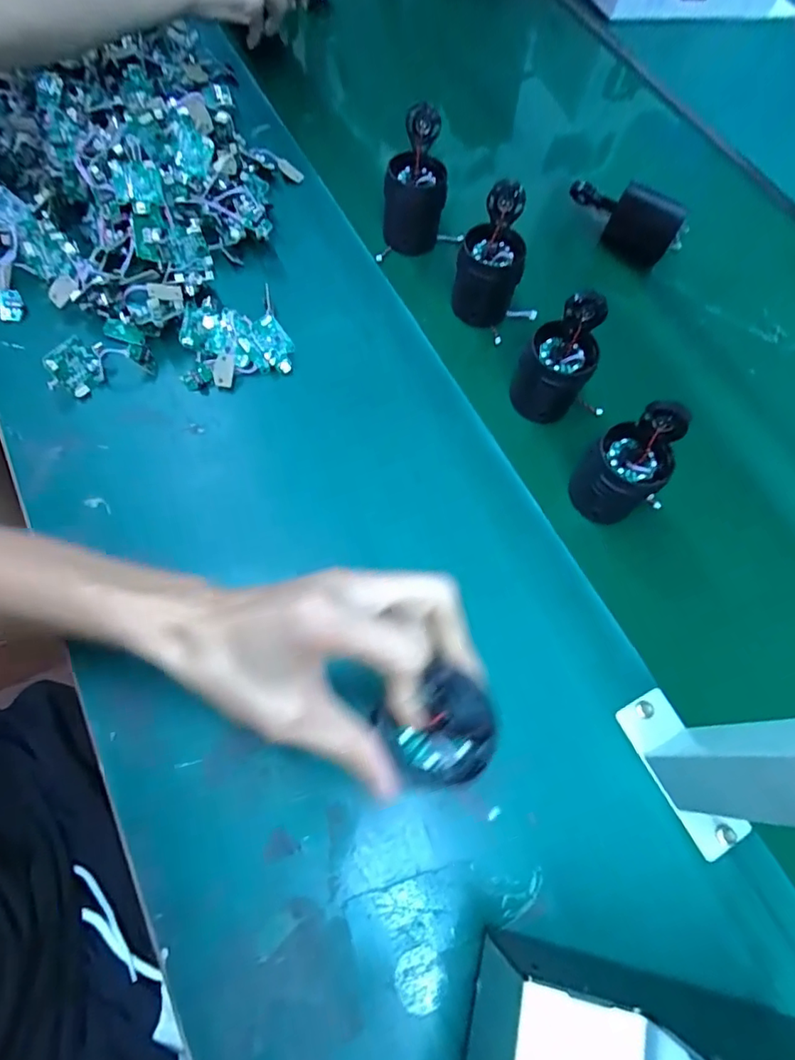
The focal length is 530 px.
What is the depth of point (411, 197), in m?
0.487
